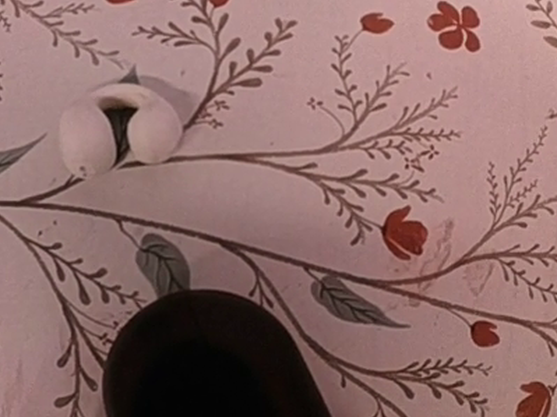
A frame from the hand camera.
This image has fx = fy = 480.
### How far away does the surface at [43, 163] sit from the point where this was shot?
I'd estimate 0.106 m.

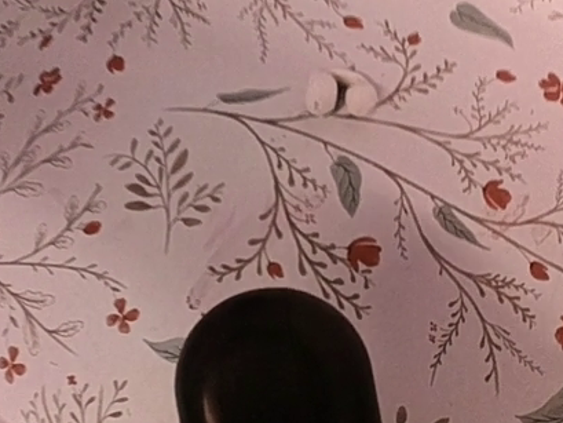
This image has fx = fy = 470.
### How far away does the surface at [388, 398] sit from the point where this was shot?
I'd estimate 0.137 m.

